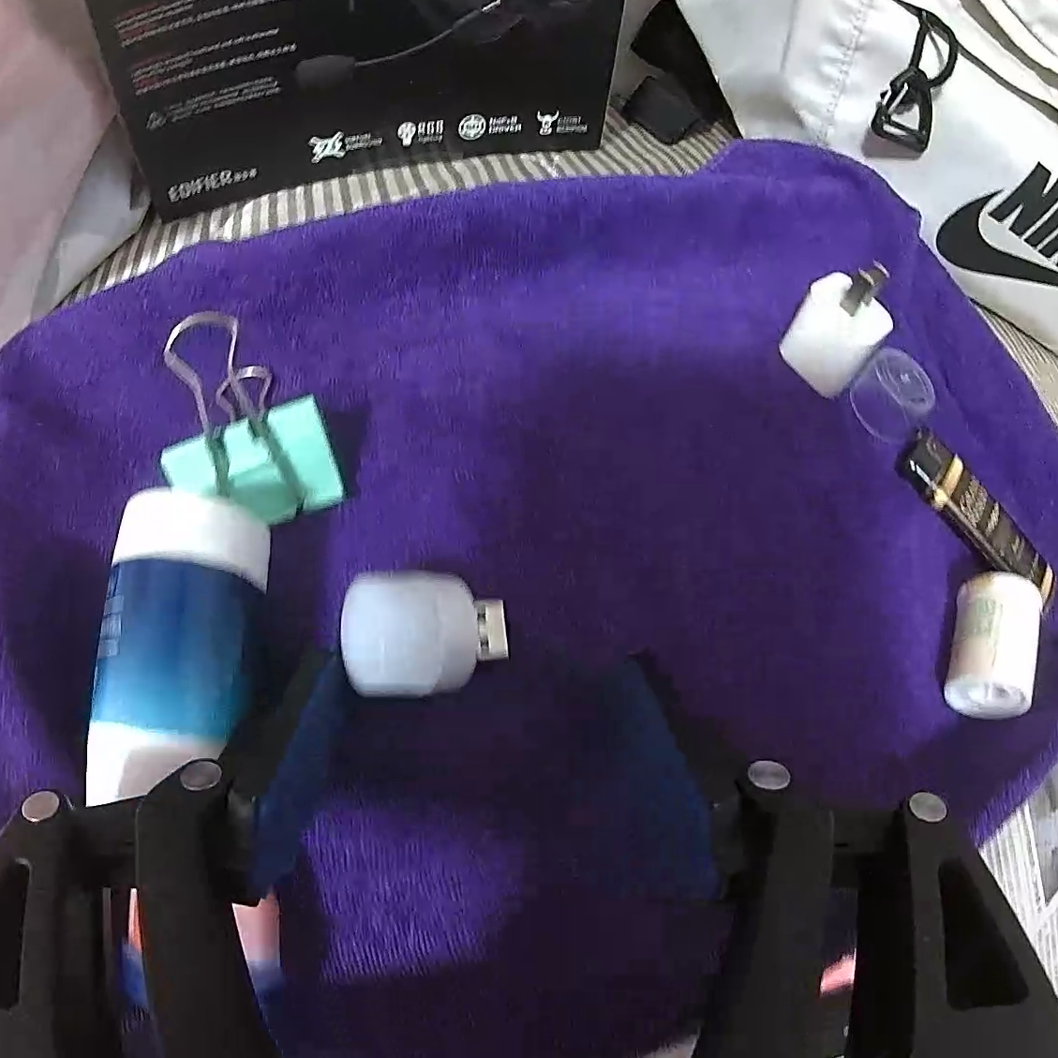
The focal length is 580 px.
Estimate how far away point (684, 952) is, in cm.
9.6
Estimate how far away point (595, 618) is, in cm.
13.1
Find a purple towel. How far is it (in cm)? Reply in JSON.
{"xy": [568, 417], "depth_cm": 15.6}
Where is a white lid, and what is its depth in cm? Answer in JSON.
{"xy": [167, 522], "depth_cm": 10.2}
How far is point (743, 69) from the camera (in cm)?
19.4
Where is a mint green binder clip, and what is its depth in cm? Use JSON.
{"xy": [271, 459], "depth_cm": 13.1}
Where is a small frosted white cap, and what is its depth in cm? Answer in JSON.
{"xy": [407, 624], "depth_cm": 10.8}
